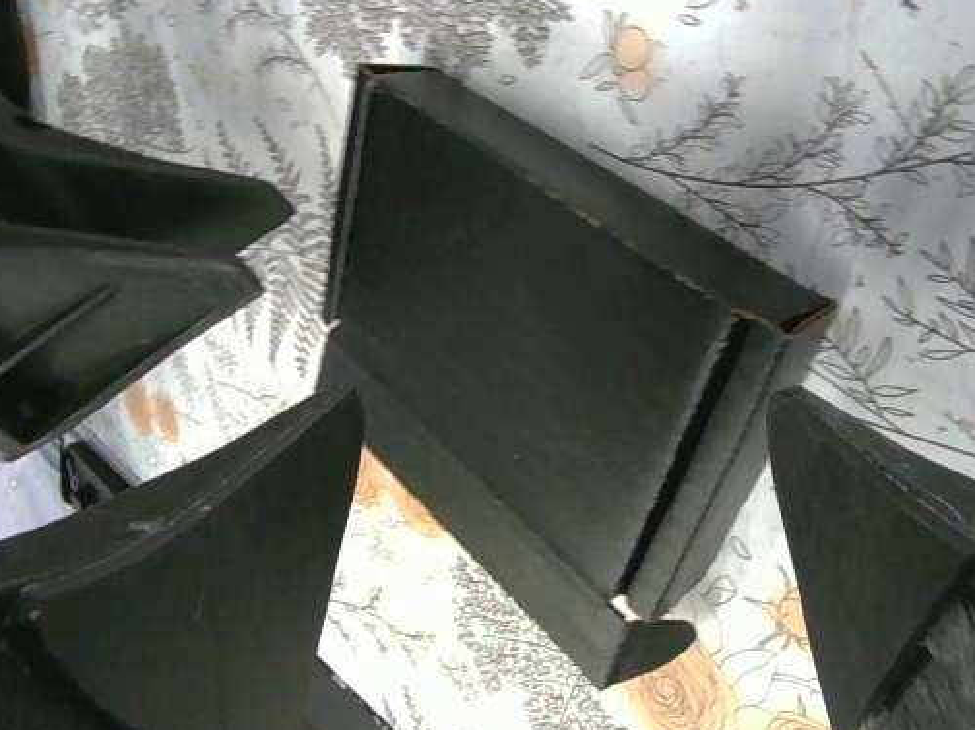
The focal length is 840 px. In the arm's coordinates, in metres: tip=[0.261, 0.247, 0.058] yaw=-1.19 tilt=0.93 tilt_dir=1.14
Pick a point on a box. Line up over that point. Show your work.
Box: at (568, 343)
Going straight down, the gripper lands at: (650, 368)
Gap right in the image ≈ -0.022 m
Gap up in the image ≈ 0.000 m
Image right, in the arm's axes = (cos(yaw), sin(yaw)) = (cos(-1.19), sin(-1.19)) = (0.372, -0.928)
Image up, in the arm's axes = (-sin(yaw), cos(yaw)) = (0.928, 0.372)
Move = gap right * image right + gap up * image up = -0.022 * (0.372, -0.928) + 0.000 * (0.928, 0.372) = (-0.008, 0.020) m
Goal = tip + move = (0.261, 0.247) + (-0.008, 0.020) = (0.253, 0.267) m
Distance to move = sqrt((-0.008)^2 + 0.020^2) = 0.022 m
Lined up already (within 0.02 m)? 0.022 >= 0.02, so no
